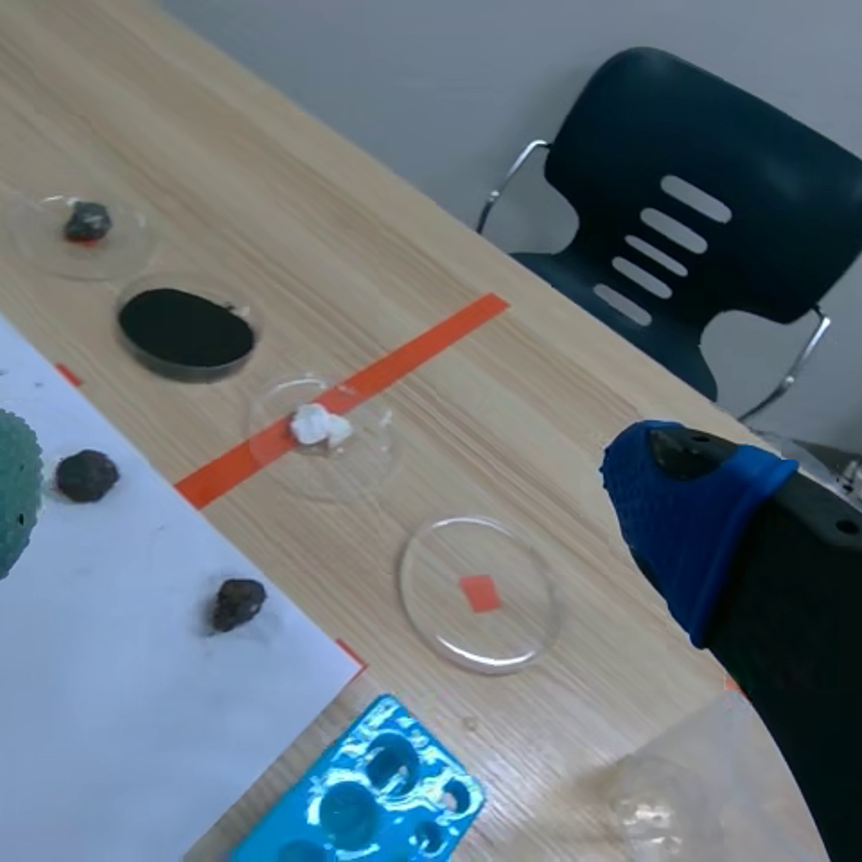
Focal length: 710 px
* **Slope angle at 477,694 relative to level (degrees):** 0
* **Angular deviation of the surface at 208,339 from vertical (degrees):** 86
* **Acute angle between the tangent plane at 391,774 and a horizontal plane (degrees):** 2
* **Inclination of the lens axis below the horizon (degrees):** 44
